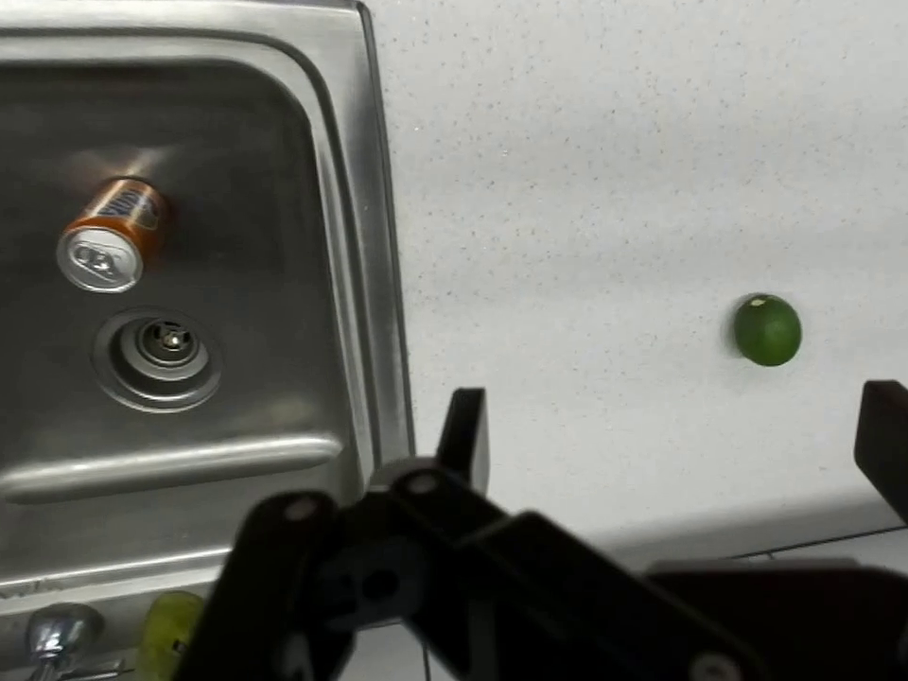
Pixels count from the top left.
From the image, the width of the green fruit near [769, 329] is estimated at 0.06 metres.
